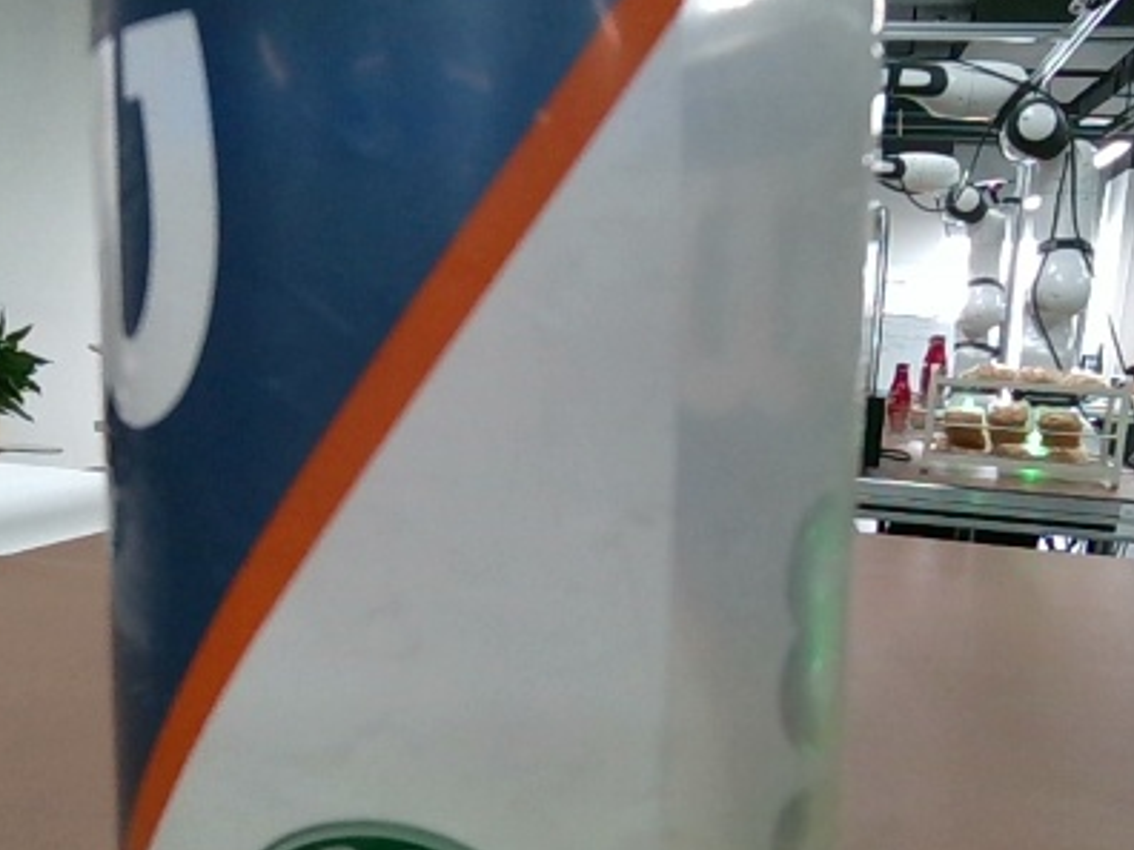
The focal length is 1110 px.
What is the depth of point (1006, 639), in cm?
72.5
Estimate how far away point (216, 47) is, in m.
0.079
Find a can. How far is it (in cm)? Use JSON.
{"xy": [482, 135], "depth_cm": 7.7}
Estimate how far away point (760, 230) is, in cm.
8.3
